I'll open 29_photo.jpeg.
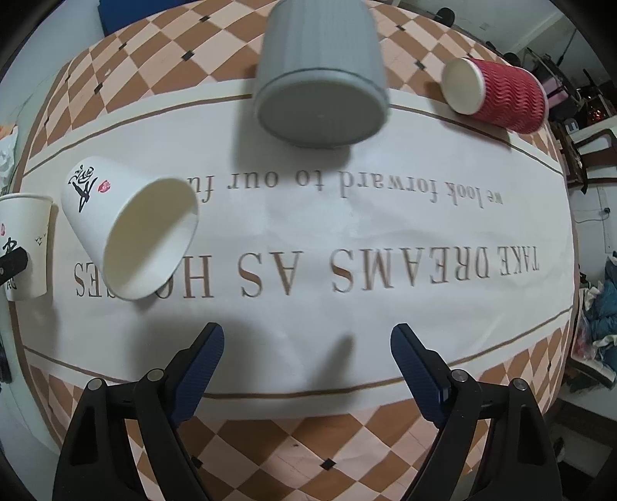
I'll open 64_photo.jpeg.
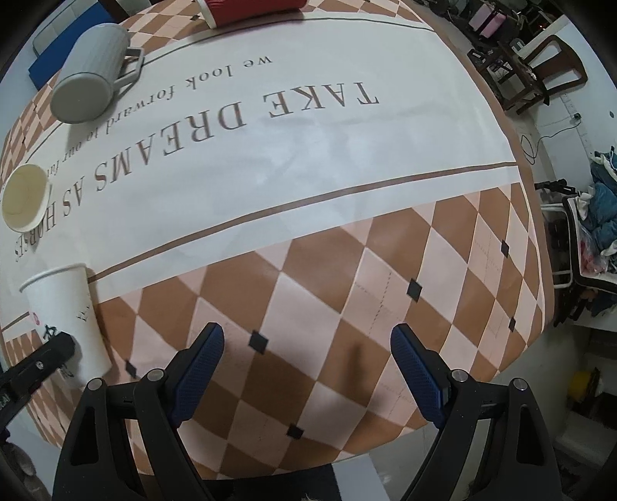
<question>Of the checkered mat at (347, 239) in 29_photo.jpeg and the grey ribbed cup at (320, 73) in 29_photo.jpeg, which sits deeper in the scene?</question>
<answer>the checkered mat</answer>
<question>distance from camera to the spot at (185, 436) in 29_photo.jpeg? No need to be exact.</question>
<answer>130mm</answer>
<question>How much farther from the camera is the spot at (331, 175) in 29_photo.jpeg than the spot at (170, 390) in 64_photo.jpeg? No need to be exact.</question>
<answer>84mm</answer>
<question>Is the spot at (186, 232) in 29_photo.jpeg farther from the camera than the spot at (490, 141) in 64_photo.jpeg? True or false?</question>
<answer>false</answer>
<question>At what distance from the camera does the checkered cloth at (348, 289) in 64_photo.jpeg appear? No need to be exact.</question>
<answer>145mm</answer>
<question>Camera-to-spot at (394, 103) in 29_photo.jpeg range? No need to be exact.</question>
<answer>151mm</answer>
